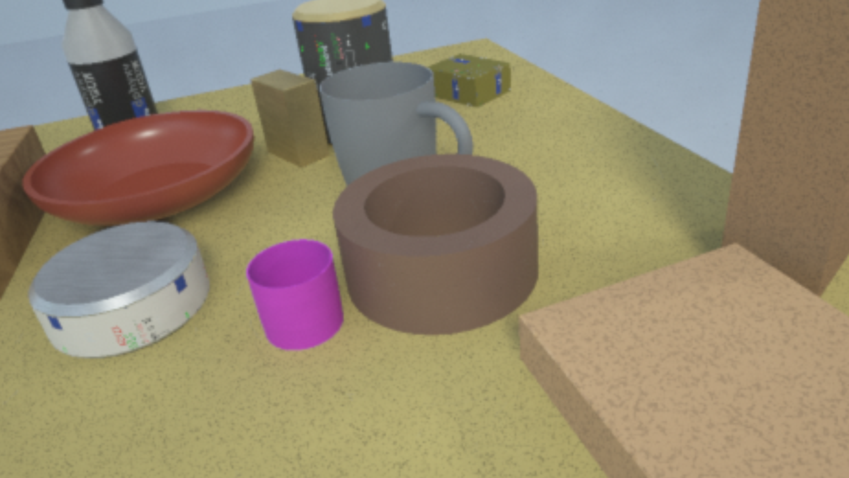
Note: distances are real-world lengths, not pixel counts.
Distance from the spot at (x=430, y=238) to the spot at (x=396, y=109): 131 millimetres
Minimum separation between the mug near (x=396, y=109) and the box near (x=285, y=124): 31 millimetres
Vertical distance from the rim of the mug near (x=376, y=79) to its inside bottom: 70 millimetres
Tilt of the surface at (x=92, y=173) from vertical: 54 deg
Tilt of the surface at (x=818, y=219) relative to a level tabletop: 90 deg
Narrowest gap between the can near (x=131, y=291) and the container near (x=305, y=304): 40 millimetres
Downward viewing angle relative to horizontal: 33 deg
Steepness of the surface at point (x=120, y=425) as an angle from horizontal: 0 deg
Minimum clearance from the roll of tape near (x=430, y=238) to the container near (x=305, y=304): 6 millimetres
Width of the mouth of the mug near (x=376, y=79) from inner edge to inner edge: 76 millimetres
